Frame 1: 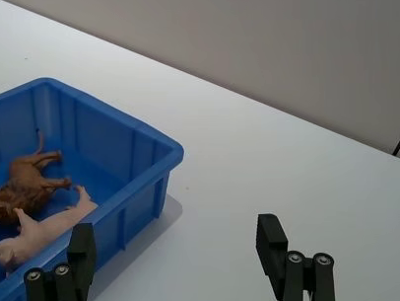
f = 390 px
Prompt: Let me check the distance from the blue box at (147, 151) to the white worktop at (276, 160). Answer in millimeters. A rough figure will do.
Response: Approximately 174mm

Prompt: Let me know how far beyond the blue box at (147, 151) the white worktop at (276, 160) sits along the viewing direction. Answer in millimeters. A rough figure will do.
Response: Approximately 110mm

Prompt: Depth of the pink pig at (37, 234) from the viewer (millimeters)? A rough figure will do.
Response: Approximately 284mm

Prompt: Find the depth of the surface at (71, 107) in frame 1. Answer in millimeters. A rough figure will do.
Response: Approximately 376mm

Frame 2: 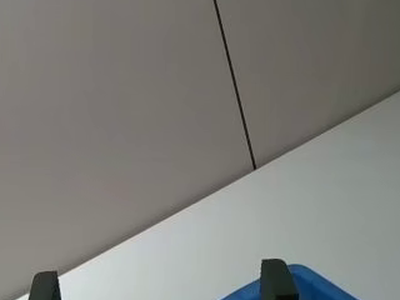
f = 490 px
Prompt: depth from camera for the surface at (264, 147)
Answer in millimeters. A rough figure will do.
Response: Approximately 675mm

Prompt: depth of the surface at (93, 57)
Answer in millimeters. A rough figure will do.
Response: Approximately 513mm

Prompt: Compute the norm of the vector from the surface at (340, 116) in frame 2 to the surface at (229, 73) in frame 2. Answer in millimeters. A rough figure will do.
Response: Approximately 218mm

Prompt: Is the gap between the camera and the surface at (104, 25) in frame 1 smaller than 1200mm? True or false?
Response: True

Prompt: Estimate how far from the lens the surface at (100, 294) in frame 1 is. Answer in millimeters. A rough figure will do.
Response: Approximately 290mm

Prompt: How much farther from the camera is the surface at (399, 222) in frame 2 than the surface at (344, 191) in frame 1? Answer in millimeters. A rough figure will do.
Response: 73mm

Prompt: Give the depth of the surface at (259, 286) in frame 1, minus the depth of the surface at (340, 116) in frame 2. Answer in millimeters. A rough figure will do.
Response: -429mm

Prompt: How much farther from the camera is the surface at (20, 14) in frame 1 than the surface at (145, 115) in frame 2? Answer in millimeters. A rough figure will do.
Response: 112mm

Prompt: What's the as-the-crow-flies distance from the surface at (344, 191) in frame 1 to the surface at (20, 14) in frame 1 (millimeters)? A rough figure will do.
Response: Approximately 617mm

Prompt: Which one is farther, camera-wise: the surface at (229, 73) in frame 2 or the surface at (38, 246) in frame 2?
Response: The surface at (229, 73) in frame 2

